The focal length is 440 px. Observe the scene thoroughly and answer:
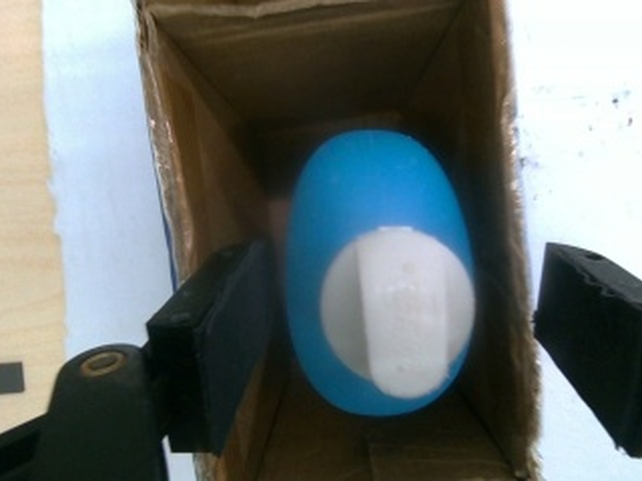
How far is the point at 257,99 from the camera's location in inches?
7.71

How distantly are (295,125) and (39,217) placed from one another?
0.185m

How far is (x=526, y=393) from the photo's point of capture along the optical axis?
0.119 meters

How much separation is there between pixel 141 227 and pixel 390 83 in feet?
0.618

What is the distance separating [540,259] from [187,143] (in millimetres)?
240

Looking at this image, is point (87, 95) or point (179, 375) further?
point (87, 95)

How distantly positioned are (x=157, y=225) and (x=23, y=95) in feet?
0.409

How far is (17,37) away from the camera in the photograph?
0.997ft

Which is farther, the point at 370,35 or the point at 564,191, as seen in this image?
the point at 564,191

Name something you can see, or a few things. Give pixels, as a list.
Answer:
- blue bottle (382, 271)

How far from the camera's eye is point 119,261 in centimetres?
29.8

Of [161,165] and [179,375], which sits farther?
[161,165]

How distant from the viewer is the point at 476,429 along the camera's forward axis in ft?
0.492

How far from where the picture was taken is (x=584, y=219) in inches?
10.87

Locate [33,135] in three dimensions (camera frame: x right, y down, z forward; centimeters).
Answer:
(-18.9, -7.0, 30.4)

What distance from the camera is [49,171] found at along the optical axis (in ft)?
0.995

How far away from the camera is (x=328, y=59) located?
0.160 m

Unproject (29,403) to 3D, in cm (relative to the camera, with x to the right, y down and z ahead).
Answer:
(-19.5, 11.0, 31.0)
